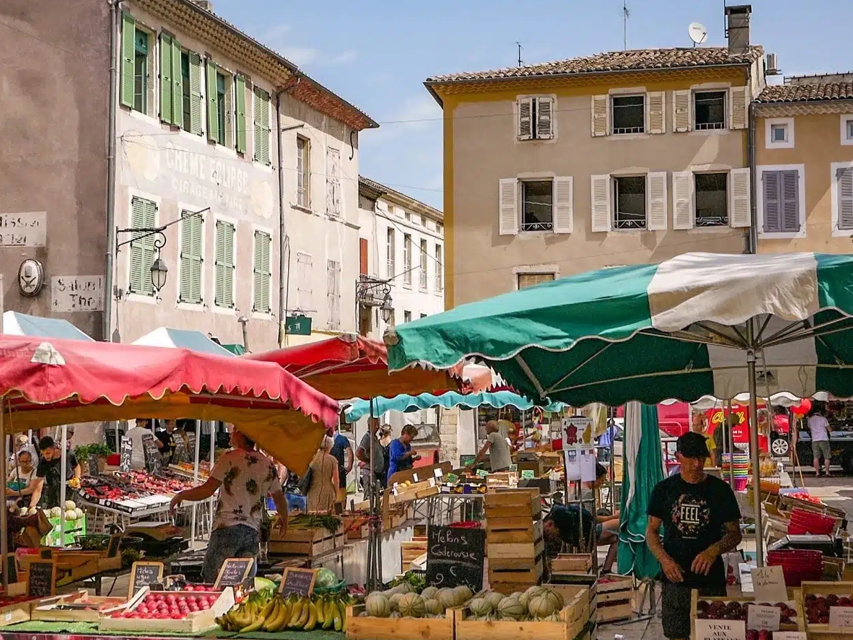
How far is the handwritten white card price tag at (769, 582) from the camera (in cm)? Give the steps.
Endpoints: (769, 565), (769, 603)
Physical span ≈ 20.6 cm
Span in pixels = 603 - 565 = 38 px
Focal length ≈ 1340 px
Distance = focal length × physical span / span in pixels = 1340 × 20.6 / 38 = 726.4 cm
